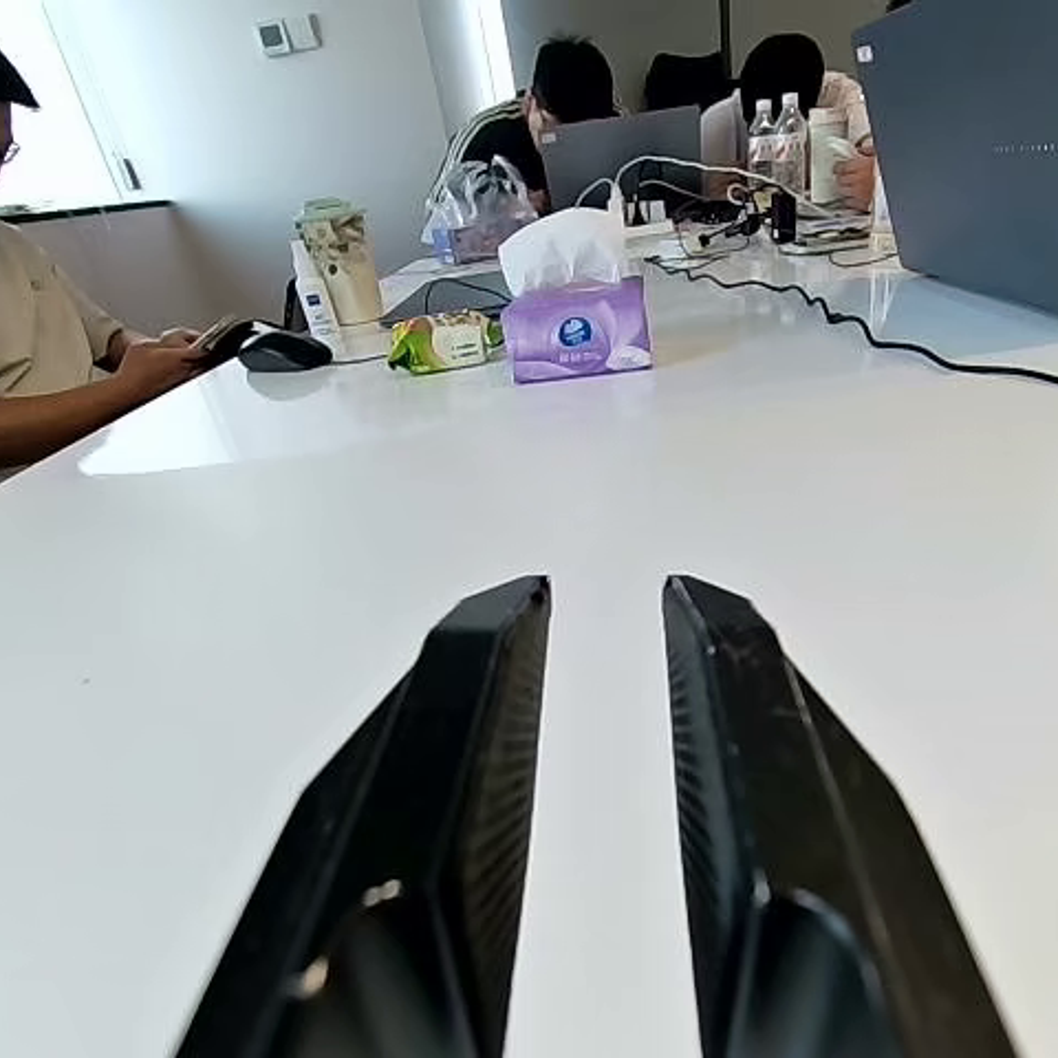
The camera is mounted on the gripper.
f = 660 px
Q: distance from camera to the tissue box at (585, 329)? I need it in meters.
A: 0.534 m
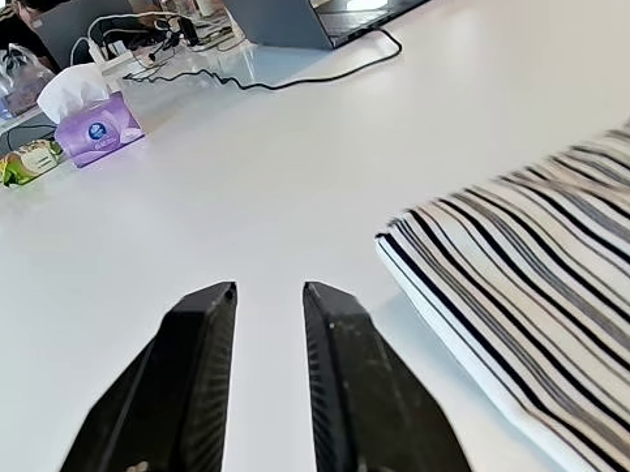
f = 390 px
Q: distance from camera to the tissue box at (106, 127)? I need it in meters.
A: 0.581 m
